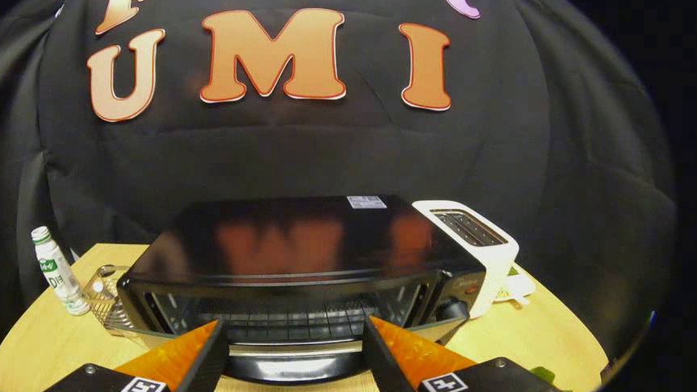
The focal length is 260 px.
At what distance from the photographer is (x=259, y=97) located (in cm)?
55.8

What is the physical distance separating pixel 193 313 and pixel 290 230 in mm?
171

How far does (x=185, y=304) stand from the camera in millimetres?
226

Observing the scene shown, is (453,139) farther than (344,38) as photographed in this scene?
Yes

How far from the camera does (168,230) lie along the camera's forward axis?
0.233 metres

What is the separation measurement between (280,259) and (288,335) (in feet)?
0.509

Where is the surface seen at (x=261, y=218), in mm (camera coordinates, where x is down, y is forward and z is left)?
(29, 280, 96)

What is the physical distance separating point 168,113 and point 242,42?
0.278 m

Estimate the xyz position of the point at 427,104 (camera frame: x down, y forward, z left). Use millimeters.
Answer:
(-284, 655, -225)

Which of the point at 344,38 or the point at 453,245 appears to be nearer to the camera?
the point at 453,245

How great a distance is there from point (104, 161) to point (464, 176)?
3.542 ft

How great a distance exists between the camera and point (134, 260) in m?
0.434

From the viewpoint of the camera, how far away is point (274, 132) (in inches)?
23.50

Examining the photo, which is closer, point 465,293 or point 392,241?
point 465,293

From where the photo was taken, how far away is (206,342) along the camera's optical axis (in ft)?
0.311

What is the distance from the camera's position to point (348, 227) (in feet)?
0.894

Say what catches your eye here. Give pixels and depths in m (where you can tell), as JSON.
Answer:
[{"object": "clear wire-like holder", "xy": [103, 300]}, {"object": "black toaster oven", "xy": [292, 240], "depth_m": 0.236}, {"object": "wire rack", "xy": [284, 320]}, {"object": "white slot toaster", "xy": [477, 240], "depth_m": 0.348}, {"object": "green cap", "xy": [42, 235]}]

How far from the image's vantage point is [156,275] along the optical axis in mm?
154
